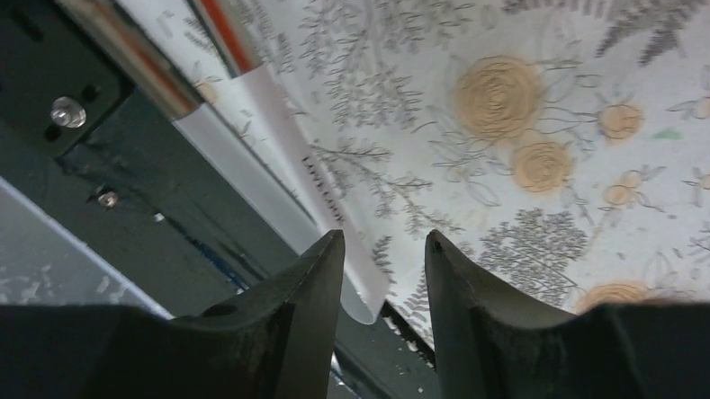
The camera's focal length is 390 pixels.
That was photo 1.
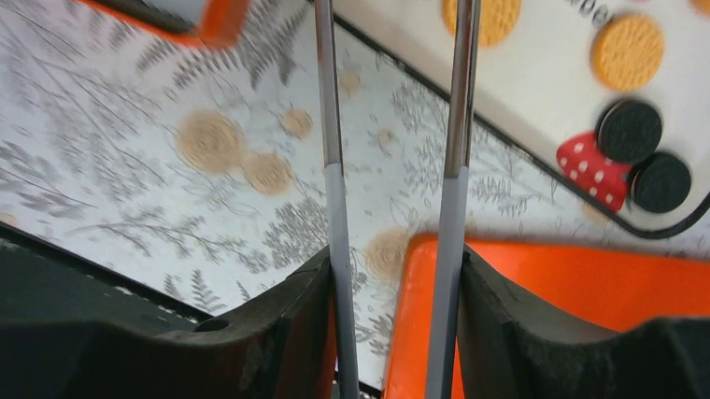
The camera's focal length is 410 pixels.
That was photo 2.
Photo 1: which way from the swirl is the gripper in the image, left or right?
left

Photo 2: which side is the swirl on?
left

